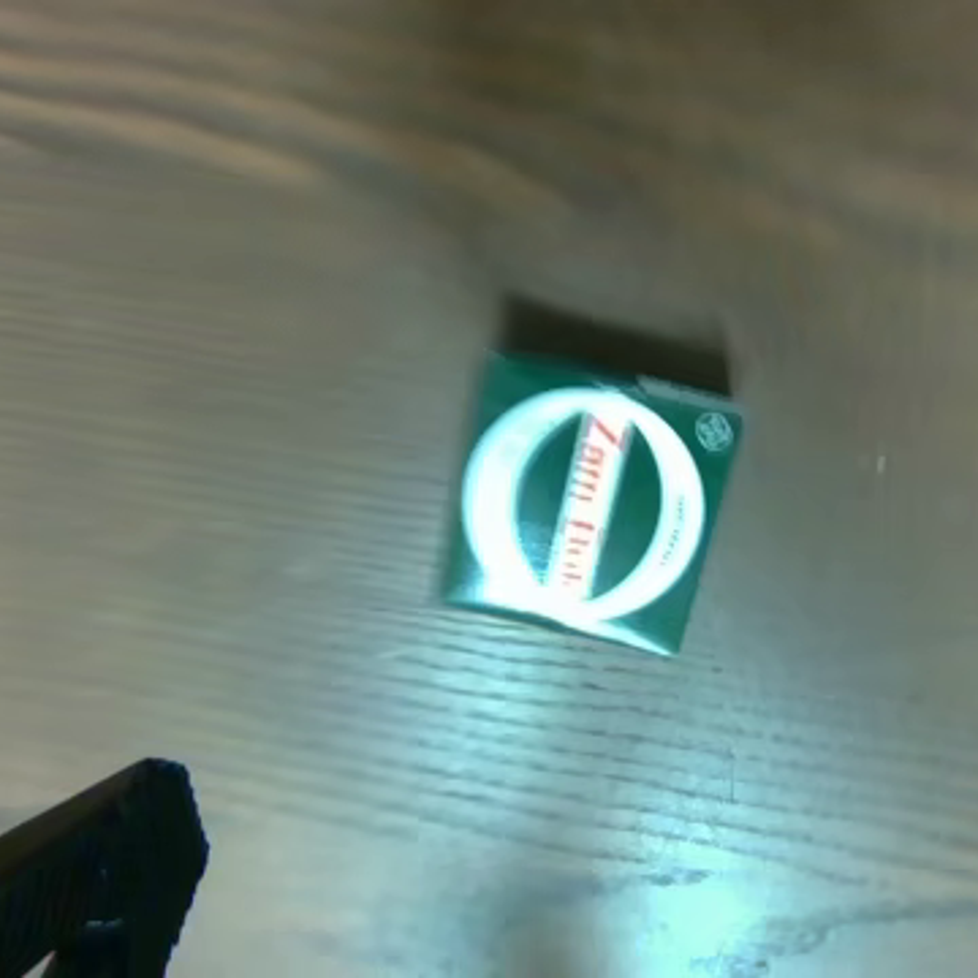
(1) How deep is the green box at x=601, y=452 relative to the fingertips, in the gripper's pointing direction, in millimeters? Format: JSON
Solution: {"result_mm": 118}
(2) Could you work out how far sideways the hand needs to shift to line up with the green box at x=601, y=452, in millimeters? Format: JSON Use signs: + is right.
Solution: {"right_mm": 1}
